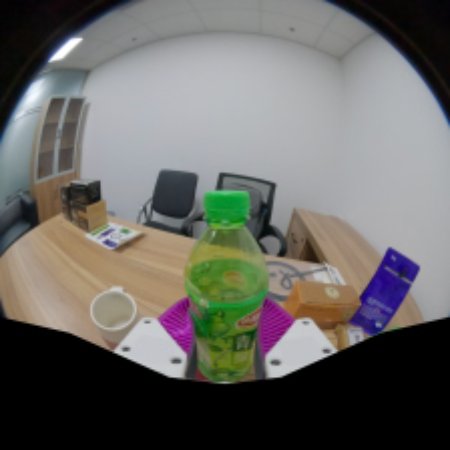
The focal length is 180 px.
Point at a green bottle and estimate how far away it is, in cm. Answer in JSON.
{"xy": [226, 282], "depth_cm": 8.8}
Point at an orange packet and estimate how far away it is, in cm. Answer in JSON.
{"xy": [322, 302], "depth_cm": 25.3}
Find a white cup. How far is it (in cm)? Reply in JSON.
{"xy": [113, 310], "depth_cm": 20.3}
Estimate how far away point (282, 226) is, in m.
1.560
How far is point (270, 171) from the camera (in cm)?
141.8
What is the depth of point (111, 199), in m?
1.704
